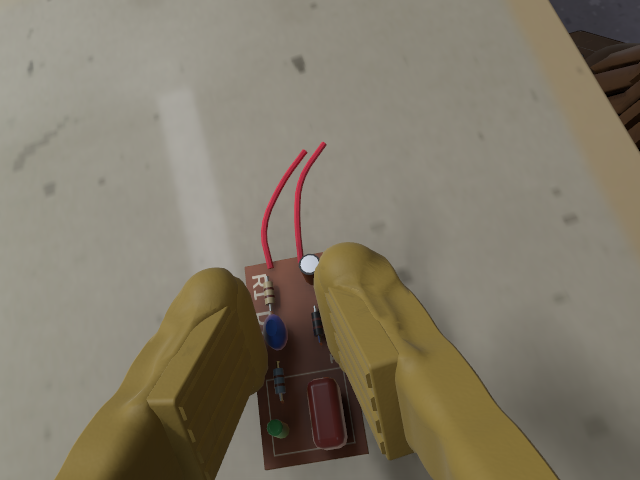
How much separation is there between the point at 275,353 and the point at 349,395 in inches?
0.81

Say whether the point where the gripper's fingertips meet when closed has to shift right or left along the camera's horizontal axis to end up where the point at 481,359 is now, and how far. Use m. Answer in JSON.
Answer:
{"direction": "right", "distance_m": 0.053}

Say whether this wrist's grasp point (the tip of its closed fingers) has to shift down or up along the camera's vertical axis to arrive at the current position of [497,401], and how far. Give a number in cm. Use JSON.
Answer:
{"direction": "down", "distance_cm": 2.8}

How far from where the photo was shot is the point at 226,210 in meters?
0.195

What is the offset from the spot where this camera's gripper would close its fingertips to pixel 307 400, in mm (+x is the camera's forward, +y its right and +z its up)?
(2, 4, -21)

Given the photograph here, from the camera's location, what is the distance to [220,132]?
0.207 metres

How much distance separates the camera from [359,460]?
0.161 metres

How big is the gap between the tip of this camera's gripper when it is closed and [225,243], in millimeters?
63

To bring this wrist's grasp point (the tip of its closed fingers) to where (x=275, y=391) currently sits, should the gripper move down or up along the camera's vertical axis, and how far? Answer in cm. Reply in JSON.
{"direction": "down", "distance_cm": 1.9}

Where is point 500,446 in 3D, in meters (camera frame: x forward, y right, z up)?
(0.076, 0.023, -0.027)

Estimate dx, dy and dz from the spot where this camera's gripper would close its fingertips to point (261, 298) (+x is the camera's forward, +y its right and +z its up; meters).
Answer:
(0.014, -0.008, 0.001)

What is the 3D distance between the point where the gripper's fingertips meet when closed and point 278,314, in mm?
12

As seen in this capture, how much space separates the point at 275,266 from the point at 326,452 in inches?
1.86

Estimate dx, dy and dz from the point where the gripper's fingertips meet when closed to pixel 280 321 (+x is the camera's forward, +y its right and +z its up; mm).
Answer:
(3, -3, -3)

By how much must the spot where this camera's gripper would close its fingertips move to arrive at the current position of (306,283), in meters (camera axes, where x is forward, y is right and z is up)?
(0.013, 0.003, 0.005)

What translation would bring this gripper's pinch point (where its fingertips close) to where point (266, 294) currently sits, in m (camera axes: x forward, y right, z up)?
(0.011, -0.007, 0.003)

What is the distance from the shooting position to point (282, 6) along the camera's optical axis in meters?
0.225

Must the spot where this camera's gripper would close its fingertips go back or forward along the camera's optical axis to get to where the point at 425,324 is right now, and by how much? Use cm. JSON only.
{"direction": "back", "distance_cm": 3.1}

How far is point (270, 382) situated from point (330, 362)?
1.5 cm

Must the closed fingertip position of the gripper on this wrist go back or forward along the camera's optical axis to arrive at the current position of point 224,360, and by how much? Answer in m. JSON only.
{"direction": "back", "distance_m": 0.019}
